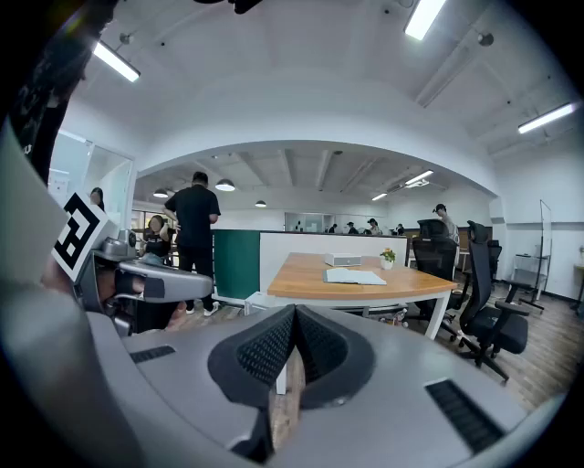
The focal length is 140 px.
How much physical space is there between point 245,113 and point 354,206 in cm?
498.9

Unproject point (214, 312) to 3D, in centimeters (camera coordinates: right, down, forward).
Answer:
(-101.6, 94.9, 146.8)

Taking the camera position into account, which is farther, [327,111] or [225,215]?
[225,215]

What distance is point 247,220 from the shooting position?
5495mm

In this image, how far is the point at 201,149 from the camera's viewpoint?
1679 mm

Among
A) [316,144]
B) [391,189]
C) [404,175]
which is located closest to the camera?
[316,144]

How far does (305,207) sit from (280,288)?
5133mm

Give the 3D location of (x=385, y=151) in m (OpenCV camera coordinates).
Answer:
(1.265, -1.202, 1.567)

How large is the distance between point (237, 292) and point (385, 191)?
20.640 feet

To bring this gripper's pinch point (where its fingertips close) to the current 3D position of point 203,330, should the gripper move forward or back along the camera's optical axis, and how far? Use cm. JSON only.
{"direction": "back", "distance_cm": 4.9}

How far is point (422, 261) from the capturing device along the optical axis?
1098mm

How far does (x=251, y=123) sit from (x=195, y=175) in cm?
107.8

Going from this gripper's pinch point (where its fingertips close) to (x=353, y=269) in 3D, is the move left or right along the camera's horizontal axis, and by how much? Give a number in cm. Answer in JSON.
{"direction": "right", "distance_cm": 41.0}

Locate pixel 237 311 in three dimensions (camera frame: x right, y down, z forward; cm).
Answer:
(-75.5, 97.1, 159.7)

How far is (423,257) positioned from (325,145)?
5.886 ft

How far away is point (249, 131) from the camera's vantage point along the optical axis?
5.302 feet

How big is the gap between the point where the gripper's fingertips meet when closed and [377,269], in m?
1.009

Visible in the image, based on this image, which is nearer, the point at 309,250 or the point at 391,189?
the point at 309,250

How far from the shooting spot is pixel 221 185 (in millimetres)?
3320

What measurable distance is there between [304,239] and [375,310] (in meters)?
1.336

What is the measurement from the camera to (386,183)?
4864 mm

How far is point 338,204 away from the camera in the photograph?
17.755ft

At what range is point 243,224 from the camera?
5.505 metres

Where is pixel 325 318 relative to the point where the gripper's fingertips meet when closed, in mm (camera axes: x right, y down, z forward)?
(26, -1, -28)

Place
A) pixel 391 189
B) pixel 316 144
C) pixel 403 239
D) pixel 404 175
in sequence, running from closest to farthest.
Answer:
pixel 403 239 < pixel 316 144 < pixel 404 175 < pixel 391 189

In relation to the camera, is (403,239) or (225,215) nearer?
(403,239)

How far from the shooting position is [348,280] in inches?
25.48
